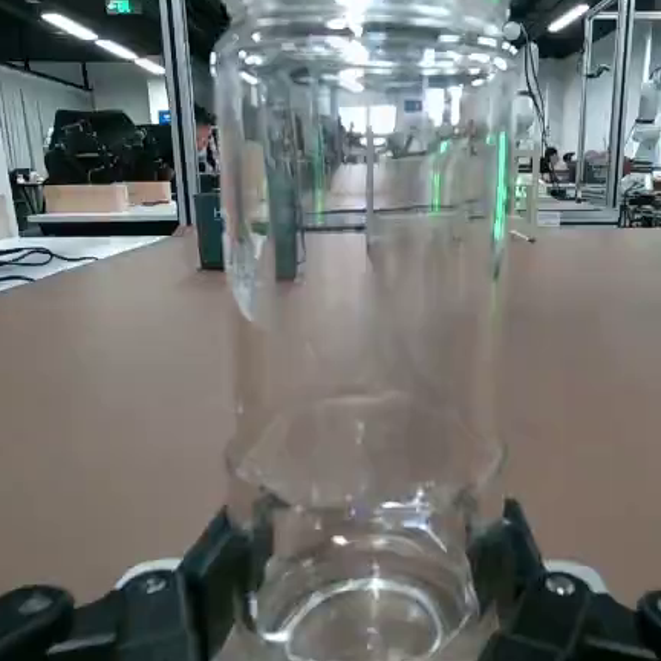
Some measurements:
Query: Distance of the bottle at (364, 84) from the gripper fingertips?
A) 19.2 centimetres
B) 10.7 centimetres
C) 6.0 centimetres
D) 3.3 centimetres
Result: B
